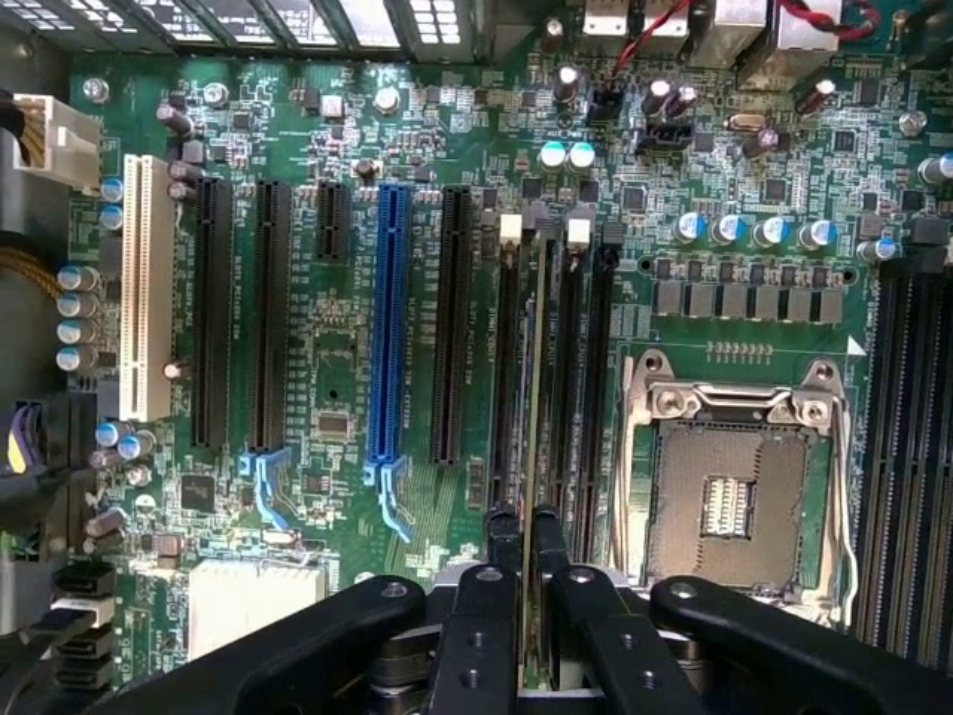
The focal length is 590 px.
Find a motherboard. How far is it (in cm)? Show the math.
Pixel: (402, 301)
Edges: (68, 370), (875, 317)
Apparent span = sqrt((875 - 68)^2 + (370 - 317)^2) = 809 px
Actual span ≈ 27.6 cm
Depth = focal length * actual span / apparent span = 590 * 27.6 / 809 = 20.1 cm
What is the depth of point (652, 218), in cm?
19.3
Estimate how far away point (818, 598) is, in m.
0.196
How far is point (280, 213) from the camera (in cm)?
19.1
